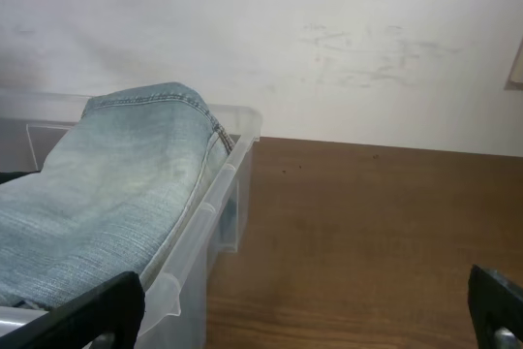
Operator: Would you say the container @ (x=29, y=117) is less than 95 centimetres from the gripper's fingertips?
Robot: Yes
